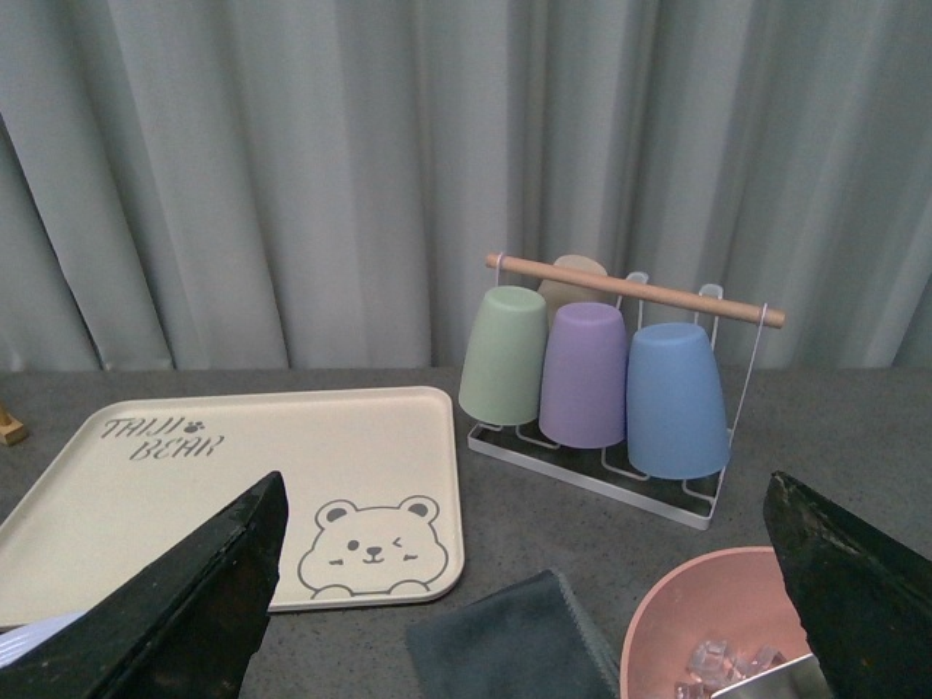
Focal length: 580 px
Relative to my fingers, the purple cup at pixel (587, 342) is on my right.
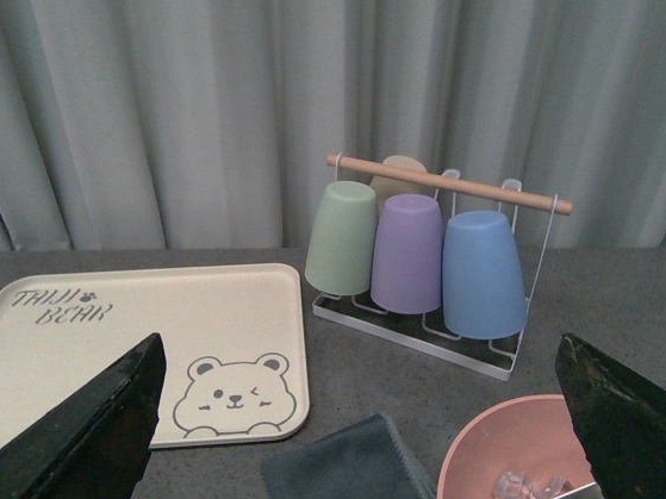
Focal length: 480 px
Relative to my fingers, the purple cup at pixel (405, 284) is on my right.
